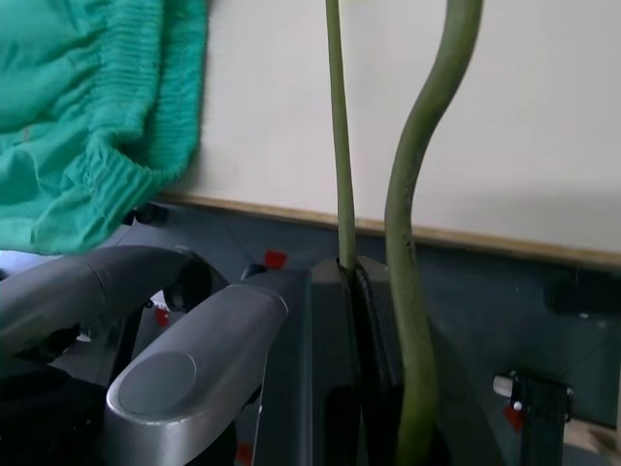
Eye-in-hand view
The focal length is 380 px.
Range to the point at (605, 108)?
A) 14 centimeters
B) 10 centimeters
B) 10 centimeters
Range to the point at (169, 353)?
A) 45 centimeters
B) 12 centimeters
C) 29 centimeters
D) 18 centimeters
C) 29 centimeters
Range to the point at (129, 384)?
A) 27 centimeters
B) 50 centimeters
A) 27 centimeters
